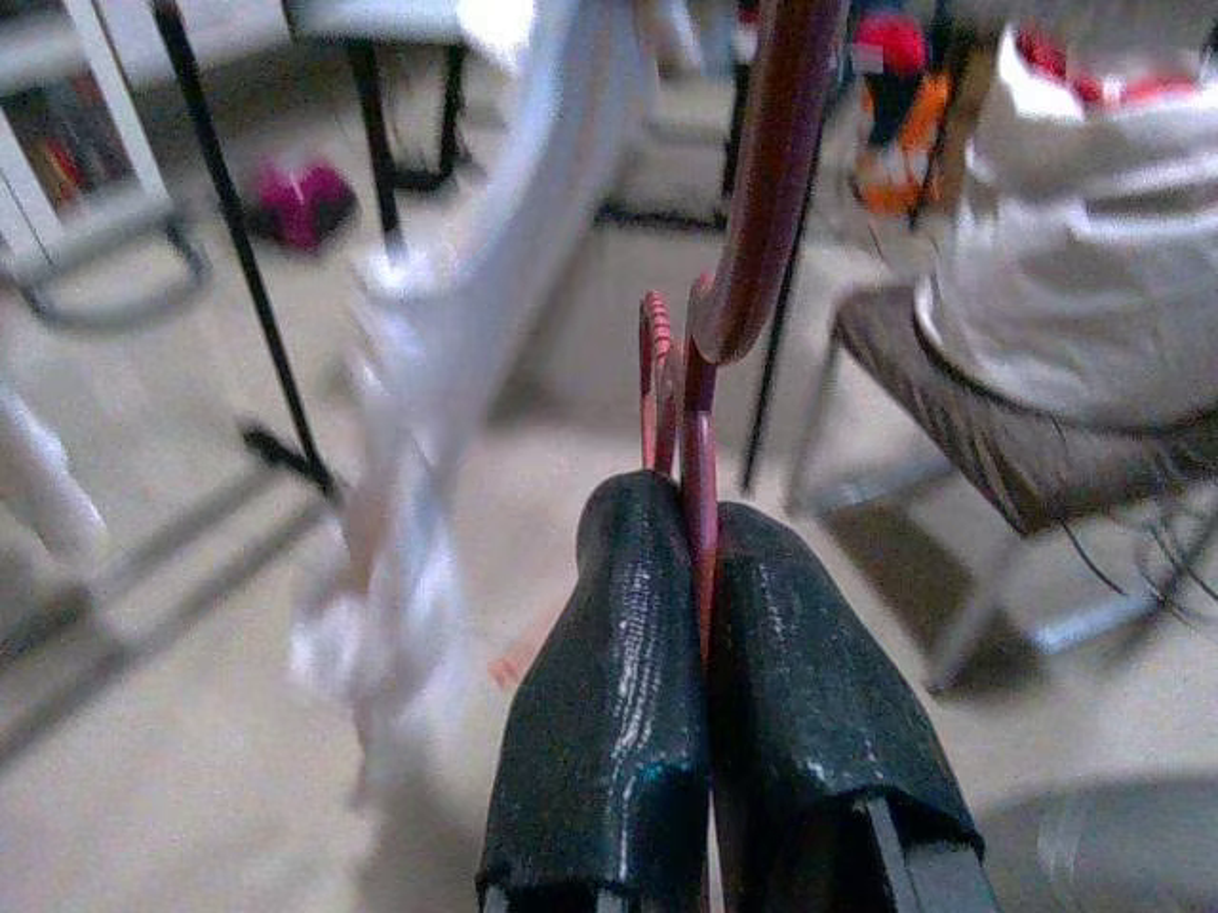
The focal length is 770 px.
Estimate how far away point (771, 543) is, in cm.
7.7
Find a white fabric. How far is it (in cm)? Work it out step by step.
Position in the image: (1068, 295)
Opposite edges: (1050, 410), (1132, 105)
Size in pixels = √((1132 − 1050)² + (410 − 105)²) = 316 px
Actual size ≈ 29.8 cm
Depth = focal length × actual size ÷ size in pixels = 770 × 29.8 ÷ 316 = 72.6 cm
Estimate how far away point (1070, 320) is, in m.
0.76
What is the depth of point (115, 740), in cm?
94.2
